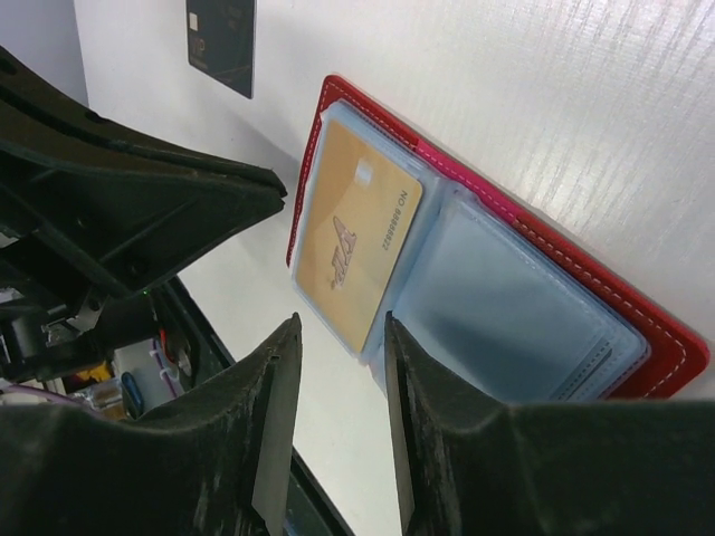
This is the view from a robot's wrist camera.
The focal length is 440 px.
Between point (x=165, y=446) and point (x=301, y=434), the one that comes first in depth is point (x=165, y=446).
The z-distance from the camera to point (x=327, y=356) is 24 centimeters.
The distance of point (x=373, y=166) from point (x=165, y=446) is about 13 centimeters.
